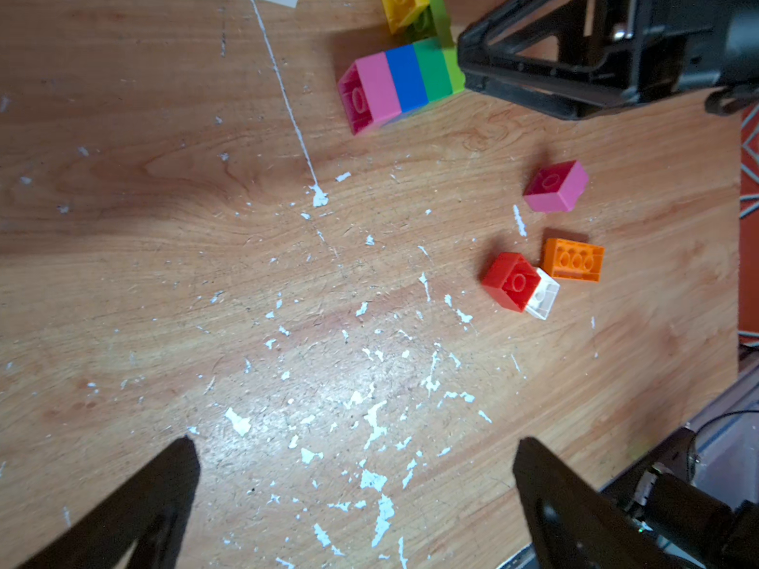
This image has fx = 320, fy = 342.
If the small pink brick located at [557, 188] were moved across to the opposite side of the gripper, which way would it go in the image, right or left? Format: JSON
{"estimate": "left"}
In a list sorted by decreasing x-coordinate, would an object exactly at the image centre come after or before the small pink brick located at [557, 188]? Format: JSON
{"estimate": "after"}
